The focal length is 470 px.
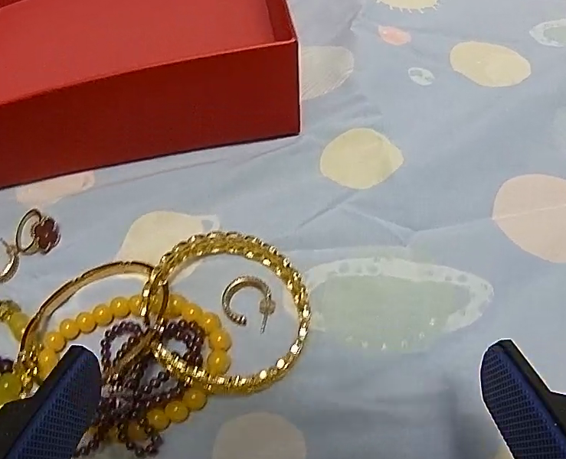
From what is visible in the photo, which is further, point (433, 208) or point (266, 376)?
point (433, 208)

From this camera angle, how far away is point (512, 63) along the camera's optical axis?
230mm

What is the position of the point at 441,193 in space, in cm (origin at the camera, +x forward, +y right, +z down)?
(18.4, 6.4, -1.5)

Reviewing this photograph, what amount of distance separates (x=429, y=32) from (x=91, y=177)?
0.199 metres

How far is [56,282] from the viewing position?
176 millimetres

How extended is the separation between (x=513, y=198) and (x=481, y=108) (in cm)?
5.6

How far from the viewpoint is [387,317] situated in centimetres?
15.7

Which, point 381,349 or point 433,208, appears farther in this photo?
point 433,208

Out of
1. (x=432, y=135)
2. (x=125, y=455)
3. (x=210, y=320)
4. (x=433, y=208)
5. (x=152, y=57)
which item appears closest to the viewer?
(x=125, y=455)

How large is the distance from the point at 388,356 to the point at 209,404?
0.060m

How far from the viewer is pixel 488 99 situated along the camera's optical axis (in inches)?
8.44

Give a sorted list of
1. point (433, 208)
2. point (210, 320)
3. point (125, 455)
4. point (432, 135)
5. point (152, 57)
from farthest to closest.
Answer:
point (152, 57)
point (432, 135)
point (433, 208)
point (210, 320)
point (125, 455)

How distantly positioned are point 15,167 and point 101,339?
9.6 centimetres

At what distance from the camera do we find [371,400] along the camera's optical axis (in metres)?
0.141

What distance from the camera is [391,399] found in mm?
140

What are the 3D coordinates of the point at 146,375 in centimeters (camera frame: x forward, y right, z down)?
(14.8, -4.5, 4.9)

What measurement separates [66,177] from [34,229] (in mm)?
31

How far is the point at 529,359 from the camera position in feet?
0.463

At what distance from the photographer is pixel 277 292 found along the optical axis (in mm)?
166

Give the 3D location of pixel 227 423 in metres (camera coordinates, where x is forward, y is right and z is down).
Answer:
(0.141, -0.018, 0.061)

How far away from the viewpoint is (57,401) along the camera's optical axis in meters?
0.089

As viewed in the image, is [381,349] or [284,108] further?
[284,108]

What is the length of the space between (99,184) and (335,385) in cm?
13.4
